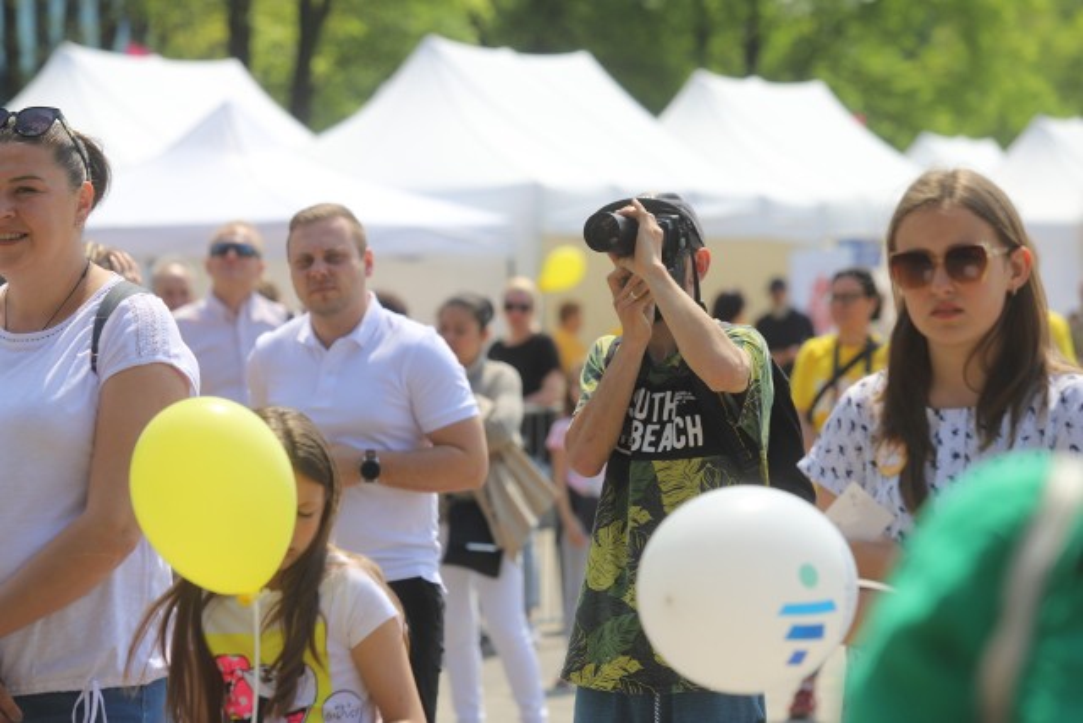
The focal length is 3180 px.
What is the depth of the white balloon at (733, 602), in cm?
424.3
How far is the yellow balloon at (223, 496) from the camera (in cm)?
557.1
